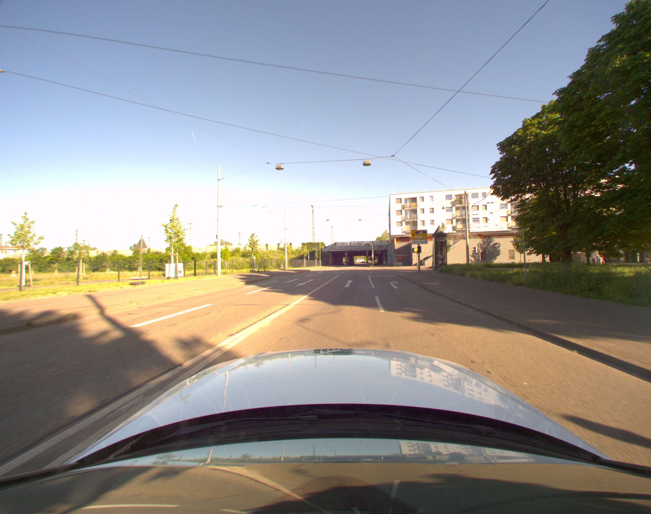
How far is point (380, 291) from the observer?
12.0 m

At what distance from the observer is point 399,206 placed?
58780 mm

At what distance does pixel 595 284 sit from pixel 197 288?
17.7 m

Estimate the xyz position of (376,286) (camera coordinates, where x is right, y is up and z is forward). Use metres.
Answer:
(2.75, -1.80, 14.30)

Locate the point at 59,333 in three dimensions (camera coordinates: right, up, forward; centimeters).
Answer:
(-595, -170, 536)

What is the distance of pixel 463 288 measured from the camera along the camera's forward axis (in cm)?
1198

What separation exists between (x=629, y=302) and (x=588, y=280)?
6.14 feet

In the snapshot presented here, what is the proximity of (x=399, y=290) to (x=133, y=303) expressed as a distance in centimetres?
1148

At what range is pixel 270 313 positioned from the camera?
6.85 meters

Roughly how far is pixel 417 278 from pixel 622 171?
40.7 feet

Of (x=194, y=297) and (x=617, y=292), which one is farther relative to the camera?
(x=194, y=297)

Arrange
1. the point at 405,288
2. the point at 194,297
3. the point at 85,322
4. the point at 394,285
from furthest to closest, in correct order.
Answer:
the point at 394,285 > the point at 405,288 > the point at 194,297 > the point at 85,322

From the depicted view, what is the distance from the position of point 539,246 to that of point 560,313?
16.8m

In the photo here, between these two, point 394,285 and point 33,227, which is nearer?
point 394,285

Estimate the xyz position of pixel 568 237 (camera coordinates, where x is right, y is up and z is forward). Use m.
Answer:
(16.67, 1.22, 17.05)

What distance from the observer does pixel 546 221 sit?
18.5 m

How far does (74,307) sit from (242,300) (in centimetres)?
531

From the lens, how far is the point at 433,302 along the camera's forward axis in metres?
8.76

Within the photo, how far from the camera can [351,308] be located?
7.48m

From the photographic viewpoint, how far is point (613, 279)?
8293mm

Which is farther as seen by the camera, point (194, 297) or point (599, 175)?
point (599, 175)

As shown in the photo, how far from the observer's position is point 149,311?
792 cm

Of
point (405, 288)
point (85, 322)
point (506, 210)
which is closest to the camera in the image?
point (85, 322)
